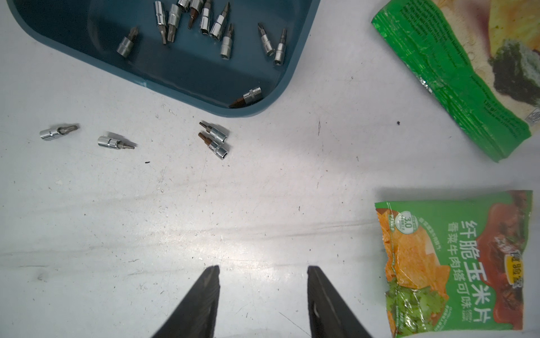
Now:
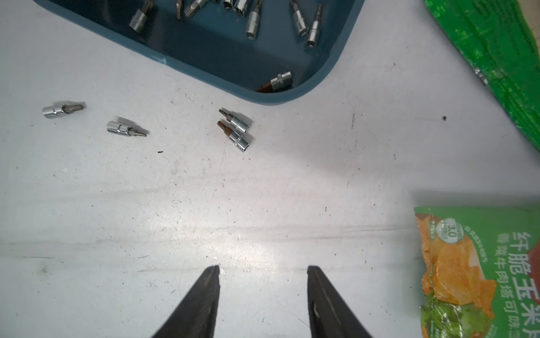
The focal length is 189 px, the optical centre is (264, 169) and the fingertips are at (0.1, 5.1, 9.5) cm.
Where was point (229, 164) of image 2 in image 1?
[210, 171]
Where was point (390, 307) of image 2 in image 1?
[362, 297]
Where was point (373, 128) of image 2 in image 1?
[337, 134]
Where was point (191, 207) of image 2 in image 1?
[177, 211]
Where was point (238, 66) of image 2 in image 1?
[215, 84]
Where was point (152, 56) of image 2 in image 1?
[134, 80]
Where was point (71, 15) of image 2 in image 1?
[62, 50]
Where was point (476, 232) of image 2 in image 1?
[428, 222]
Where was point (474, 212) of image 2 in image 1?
[427, 205]
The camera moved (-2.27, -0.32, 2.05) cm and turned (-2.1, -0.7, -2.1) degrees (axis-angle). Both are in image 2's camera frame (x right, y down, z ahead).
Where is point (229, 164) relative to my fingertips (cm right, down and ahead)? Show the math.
Same point in image 1: (210, 171)
Lens distortion: small
Corrected for the turn = (210, 171) rotated by (2.1, 0.7, 2.1) degrees = (213, 162)
Disparity in x = 213 - 229 = -16 px
Pixels from centre = 213 - 264 = -51 px
Depth = (focal length · move right - pixels from centre · move ahead) / disparity = (189 · (-2.27) - (-51) · 2.05) / (-16) = (-429.03 - (-104.55)) / (-16) = -324.48 / (-16) = 20.3 cm
Right of the camera = (x - centre x) · depth / focal length = (229 - 264) · 20.3 / 189 = -3.8 cm
Down from the camera = (y - centre y) · depth / focal length = (164 - 169) · 20.3 / 189 = -0.5 cm
From the fingertips = (right, down, depth) - fingertips = (-3.8, -0.5, 20.3) - (0.1, 5.1, 9.5) = (-3.9, -5.6, 10.8) cm
If I closed now, would that point be between the fingertips? no
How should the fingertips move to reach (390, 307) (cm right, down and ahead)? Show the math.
Same point in image 1: (362, 297)
Lens distortion: small
Corrected for the turn = (362, 297) rotated by (2.1, 0.7, 2.1) degrees = (358, 291)
Disparity in x = 358 - 390 = -32 px
Pixels from centre = 358 - 264 = 94 px
Depth = (focal length · move right - pixels from centre · move ahead) / disparity = (189 · (-2.27) - 94 · 2.05) / (-32) = (-429.03 - 192.7) / (-32) = -621.73 / (-32) = 19.4 cm
Right of the camera ≈ 13.0 cm
Down from the camera ≈ 13.3 cm
From the fingertips = (right, down, depth) - fingertips = (13.0, 13.3, 19.4) - (0.1, 5.1, 9.5) = (12.9, 8.2, 9.9) cm
If I closed now, would that point be between the fingertips? no
